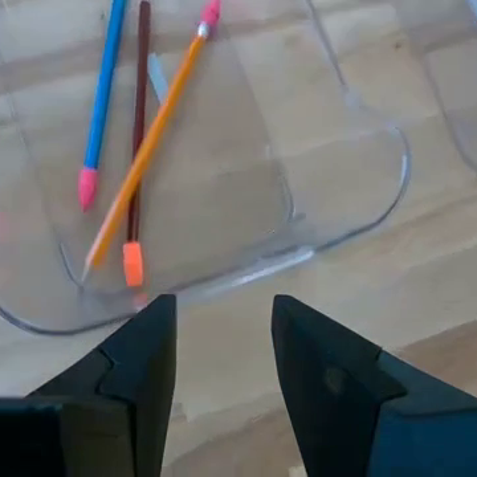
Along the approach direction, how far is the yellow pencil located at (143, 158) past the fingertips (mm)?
166mm
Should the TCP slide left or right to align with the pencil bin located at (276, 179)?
right
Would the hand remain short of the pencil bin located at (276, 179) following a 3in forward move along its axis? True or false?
true
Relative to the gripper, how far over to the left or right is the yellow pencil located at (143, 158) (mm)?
left by 40mm
